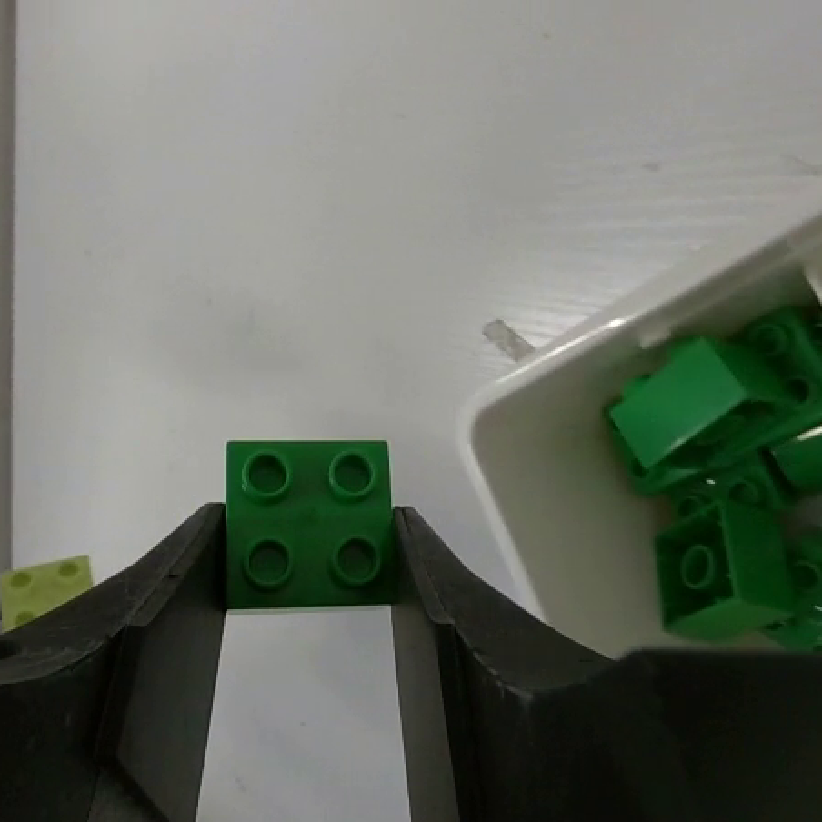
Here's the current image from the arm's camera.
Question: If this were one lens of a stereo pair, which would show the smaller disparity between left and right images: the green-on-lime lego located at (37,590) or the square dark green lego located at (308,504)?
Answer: The green-on-lime lego

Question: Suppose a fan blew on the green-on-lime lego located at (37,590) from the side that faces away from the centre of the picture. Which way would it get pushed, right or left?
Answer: Right

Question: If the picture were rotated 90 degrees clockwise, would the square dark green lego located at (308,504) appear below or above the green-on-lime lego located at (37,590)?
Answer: Below

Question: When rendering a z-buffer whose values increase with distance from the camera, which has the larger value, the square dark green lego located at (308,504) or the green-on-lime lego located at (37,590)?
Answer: The green-on-lime lego

